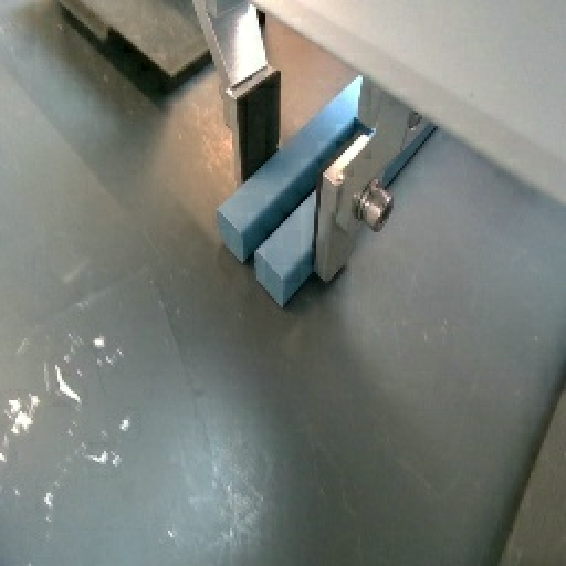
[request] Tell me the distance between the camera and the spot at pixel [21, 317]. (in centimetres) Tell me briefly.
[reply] Approximately 13.3cm.
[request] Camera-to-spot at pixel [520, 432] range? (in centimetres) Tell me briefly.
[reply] Somewhere near 12.1cm.
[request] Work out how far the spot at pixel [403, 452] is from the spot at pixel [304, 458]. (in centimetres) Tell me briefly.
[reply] Close to 3.4cm.
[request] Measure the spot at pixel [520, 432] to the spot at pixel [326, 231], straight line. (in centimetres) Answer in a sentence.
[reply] The distance is about 8.7cm.
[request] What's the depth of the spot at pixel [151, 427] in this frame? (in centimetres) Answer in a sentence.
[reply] I'd estimate 11.8cm.
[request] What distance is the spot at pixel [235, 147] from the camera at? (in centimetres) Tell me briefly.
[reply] 15.0cm, roughly.
